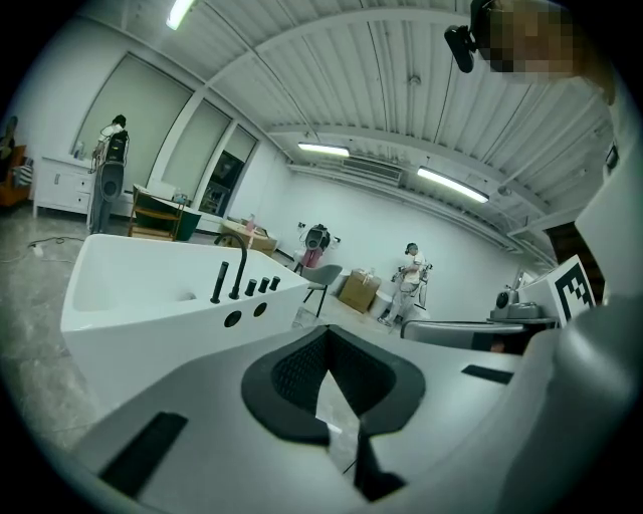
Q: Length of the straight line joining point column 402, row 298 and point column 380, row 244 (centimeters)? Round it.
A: It comes to 129 cm.
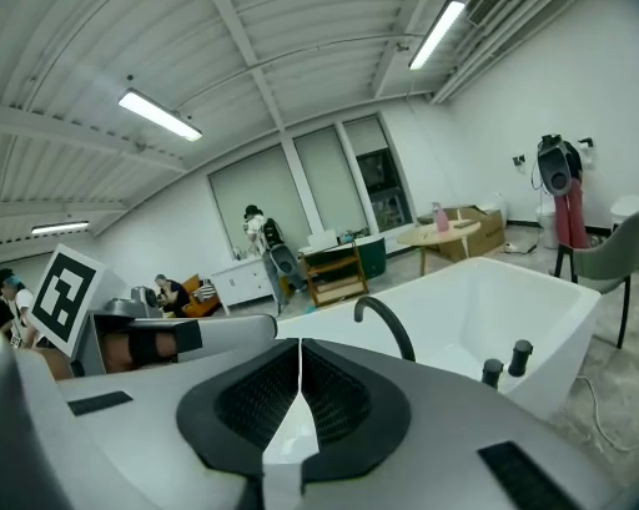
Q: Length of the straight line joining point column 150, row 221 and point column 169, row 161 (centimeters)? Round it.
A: It comes to 149 cm.
